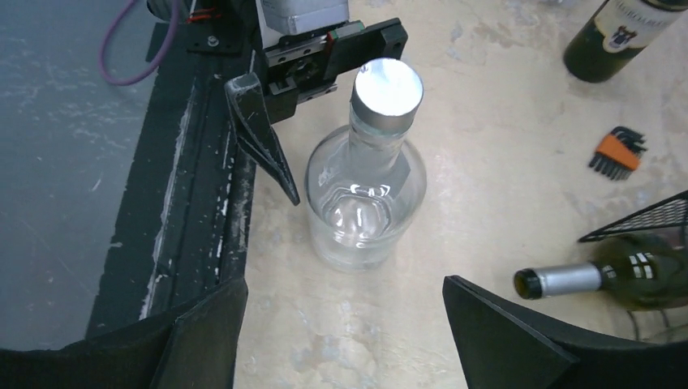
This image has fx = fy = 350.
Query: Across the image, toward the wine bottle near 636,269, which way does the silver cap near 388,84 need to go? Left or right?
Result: Right
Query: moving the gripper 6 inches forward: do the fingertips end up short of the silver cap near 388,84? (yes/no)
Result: No
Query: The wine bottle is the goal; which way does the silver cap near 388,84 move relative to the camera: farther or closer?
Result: Farther
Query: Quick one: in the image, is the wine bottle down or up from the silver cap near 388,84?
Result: Down
